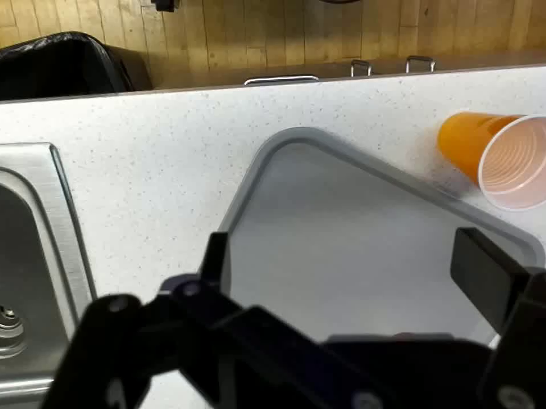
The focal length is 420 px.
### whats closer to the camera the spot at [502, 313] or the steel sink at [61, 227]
The spot at [502, 313]

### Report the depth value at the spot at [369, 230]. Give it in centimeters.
52 centimeters

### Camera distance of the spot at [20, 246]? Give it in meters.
0.55 meters

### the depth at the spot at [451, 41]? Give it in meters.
1.26 meters

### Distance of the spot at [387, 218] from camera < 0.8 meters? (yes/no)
Yes

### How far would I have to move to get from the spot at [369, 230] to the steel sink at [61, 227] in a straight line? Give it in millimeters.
367 millimeters

